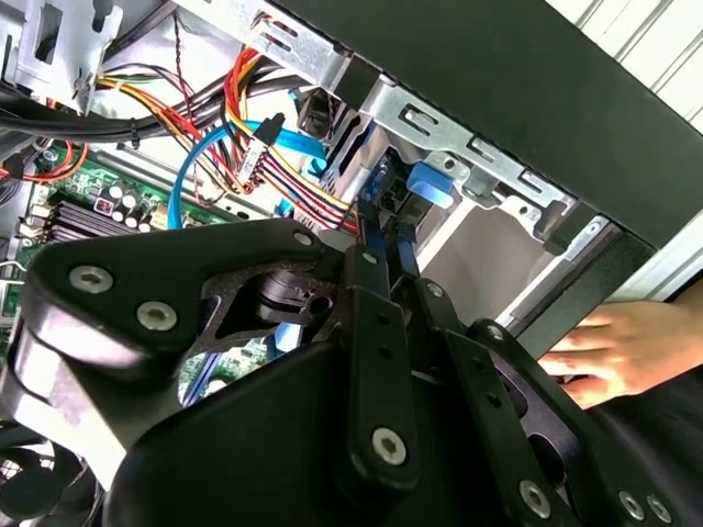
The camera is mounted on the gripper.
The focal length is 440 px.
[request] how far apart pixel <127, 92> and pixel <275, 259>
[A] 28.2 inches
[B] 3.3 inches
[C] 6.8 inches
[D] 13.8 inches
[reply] C
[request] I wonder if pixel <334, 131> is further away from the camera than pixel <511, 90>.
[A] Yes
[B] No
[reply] A
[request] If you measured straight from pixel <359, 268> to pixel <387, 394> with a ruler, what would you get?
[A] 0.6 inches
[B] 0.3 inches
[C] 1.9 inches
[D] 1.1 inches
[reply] C
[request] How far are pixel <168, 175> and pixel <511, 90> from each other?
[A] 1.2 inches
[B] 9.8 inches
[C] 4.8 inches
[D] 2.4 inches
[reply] B
